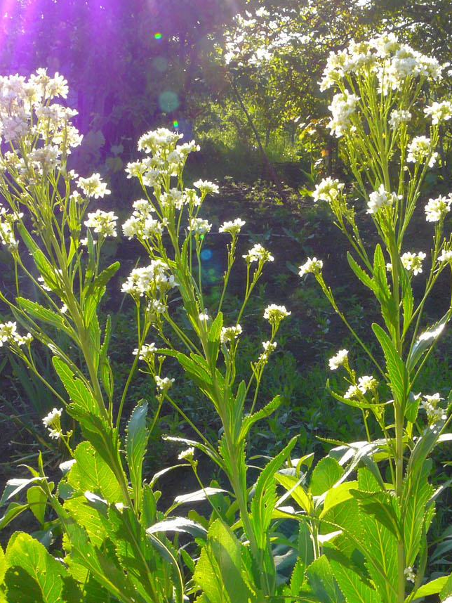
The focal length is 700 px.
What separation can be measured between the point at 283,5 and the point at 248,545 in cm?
904

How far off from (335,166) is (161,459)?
17.8 ft

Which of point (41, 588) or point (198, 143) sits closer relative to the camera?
point (41, 588)

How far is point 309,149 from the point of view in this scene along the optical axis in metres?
8.94

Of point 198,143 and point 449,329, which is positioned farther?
point 198,143

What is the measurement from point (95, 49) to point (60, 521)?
18.3 feet

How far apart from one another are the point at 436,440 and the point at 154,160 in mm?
849

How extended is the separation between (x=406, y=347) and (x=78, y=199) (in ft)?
8.34

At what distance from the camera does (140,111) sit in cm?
661

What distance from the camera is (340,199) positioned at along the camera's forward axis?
69.2 inches

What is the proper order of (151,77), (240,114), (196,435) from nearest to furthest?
(196,435) → (151,77) → (240,114)

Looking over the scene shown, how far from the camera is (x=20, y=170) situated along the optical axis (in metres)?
1.48

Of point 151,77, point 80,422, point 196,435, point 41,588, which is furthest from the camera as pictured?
point 151,77

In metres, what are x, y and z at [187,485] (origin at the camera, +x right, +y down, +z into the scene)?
(-0.15, 0.73, 2.77)

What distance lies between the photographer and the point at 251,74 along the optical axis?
9.57 meters

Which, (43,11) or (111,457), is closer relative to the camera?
(111,457)

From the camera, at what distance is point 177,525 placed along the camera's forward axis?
5.00ft

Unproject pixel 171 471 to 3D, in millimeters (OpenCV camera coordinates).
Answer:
(-224, 702, 2872)

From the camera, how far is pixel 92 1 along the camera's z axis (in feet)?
22.2

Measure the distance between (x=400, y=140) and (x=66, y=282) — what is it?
2.59ft

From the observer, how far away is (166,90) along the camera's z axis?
21.9 feet

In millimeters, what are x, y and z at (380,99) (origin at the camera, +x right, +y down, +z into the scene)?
(436, -571, 2003)

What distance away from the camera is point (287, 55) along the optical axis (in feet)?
30.7
